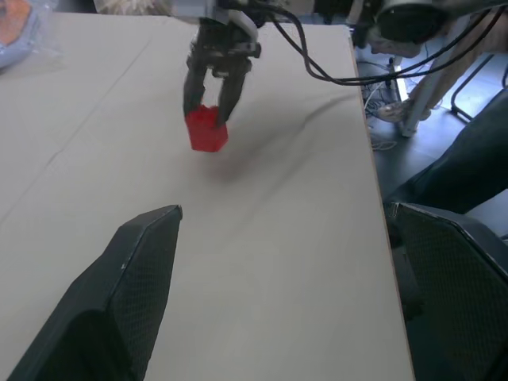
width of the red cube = 1.6 in
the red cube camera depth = 12.9 in
